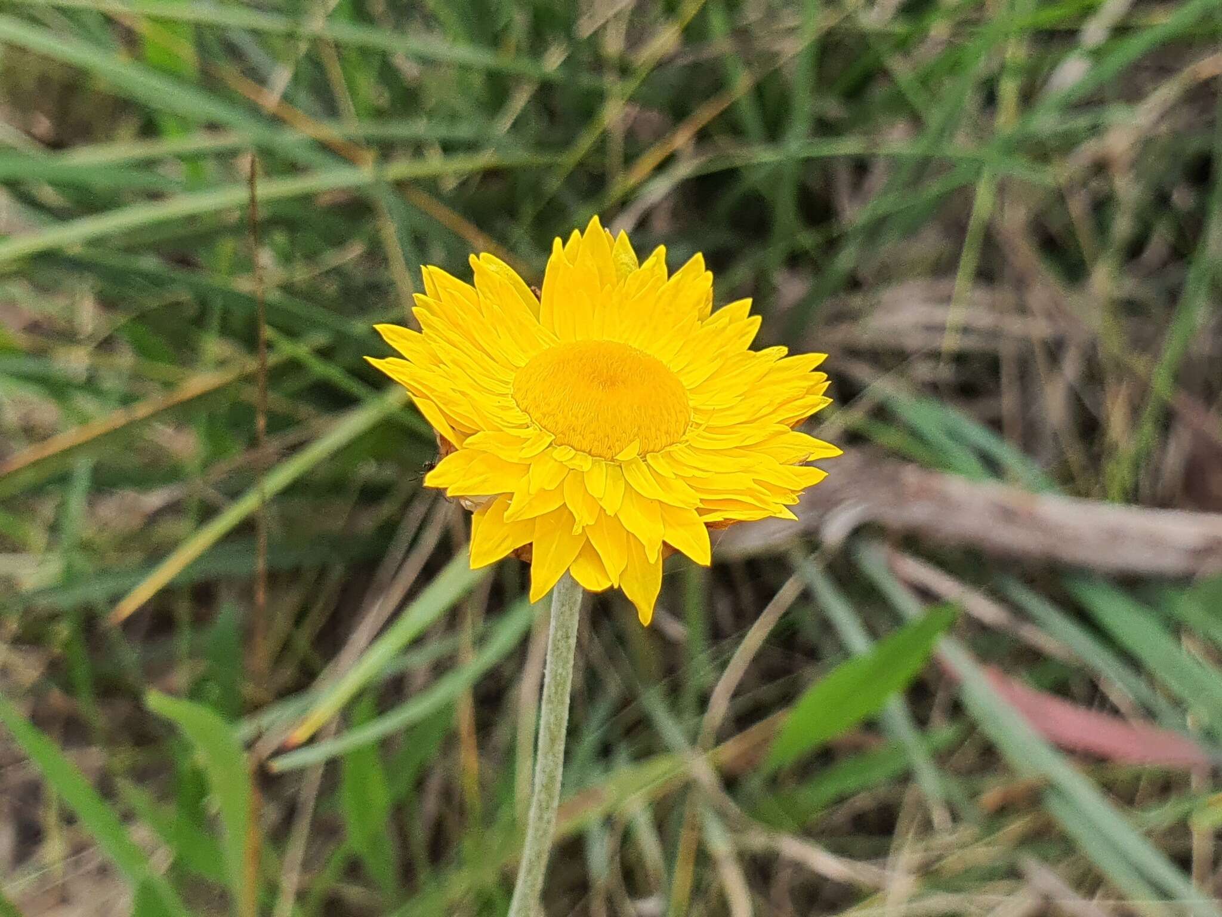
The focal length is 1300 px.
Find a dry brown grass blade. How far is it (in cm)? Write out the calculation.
Location: (261, 443)
Opposite edges: (253, 153), (261, 689)
Size in the image = √((261 - 253)² + (689 - 153)²) = 536 px
Physical size ≈ 6.0 cm
Distance = focal length · physical size / size in the image = 1300 · 6.0 / 536 = 14.6 cm
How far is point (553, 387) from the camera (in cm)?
11.5
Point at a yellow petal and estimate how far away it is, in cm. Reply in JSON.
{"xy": [474, 473], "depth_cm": 10.4}
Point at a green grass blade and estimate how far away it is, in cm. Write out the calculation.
Location: (258, 497)
Opposite edges: (111, 614), (400, 389)
Size in the image = √((400 - 111)² + (614 - 389)²) = 366 px
Physical size ≈ 4.8 cm
Distance = focal length · physical size / size in the image = 1300 · 4.8 / 366 = 17.0 cm
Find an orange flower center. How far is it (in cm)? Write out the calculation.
Location: (602, 397)
Opposite edges: (514, 380), (691, 415)
Size in the image = √((691 - 514)² + (415 - 380)²) = 180 px
Physical size ≈ 1.6 cm
Distance = focal length · physical size / size in the image = 1300 · 1.6 / 180 = 11.6 cm
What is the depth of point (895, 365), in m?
0.220
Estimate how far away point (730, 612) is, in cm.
19.9
